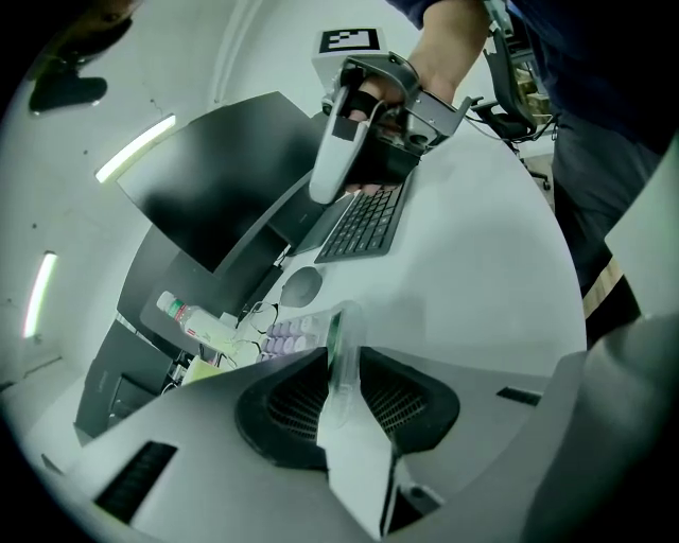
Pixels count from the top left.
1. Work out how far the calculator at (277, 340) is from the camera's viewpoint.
About 152 mm
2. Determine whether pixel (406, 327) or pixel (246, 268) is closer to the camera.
Pixel (406, 327)
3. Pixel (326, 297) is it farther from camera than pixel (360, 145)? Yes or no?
Yes
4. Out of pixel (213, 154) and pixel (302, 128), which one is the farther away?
Pixel (302, 128)
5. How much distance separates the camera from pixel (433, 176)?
About 214 mm
